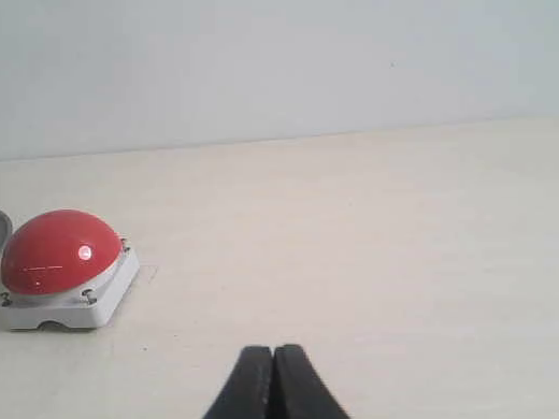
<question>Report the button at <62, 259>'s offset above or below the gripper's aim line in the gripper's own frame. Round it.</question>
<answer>Down 8cm.</answer>
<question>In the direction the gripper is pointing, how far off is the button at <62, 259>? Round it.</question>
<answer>26cm.</answer>
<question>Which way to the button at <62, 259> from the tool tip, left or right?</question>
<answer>Left.</answer>
